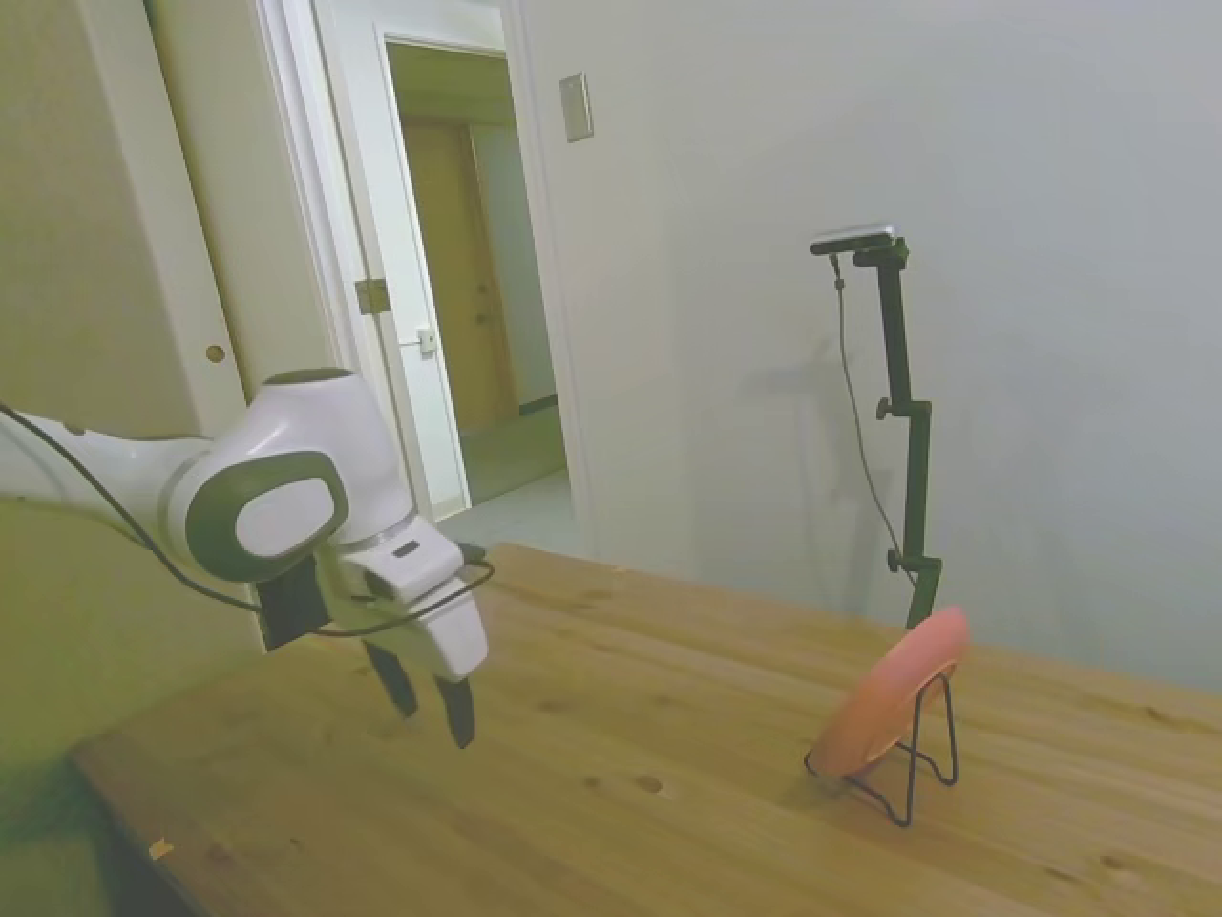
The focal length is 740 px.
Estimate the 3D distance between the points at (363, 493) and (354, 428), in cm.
5.0
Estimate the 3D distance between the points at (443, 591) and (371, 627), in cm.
11.8
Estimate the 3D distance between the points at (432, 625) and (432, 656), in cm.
4.5
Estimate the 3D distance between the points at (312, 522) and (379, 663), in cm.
22.9
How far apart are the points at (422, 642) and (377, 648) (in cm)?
11.2
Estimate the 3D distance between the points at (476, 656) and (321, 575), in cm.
18.8
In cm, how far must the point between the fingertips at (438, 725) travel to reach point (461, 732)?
5.4
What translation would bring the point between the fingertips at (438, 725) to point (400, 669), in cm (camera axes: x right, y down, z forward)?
-3.8, -4.8, 1.0
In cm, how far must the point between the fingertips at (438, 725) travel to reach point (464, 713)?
6.3
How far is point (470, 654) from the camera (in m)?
0.579
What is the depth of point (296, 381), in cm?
53.1
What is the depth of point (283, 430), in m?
0.519
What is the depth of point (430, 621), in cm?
55.7
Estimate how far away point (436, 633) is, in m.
0.559
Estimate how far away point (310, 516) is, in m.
0.514
